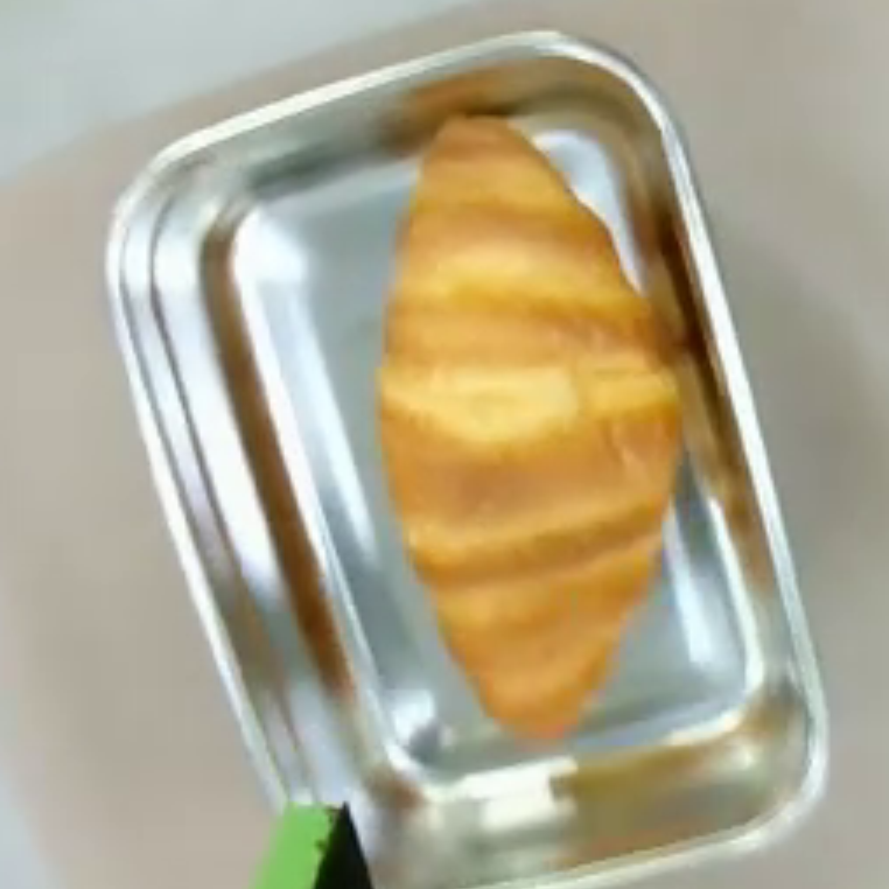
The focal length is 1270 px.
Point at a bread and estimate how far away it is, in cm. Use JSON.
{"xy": [526, 418], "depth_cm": 26.9}
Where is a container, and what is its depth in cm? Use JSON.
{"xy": [187, 439], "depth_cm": 27.6}
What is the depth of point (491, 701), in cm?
30.1
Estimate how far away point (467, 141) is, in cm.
27.4
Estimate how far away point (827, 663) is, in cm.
32.6
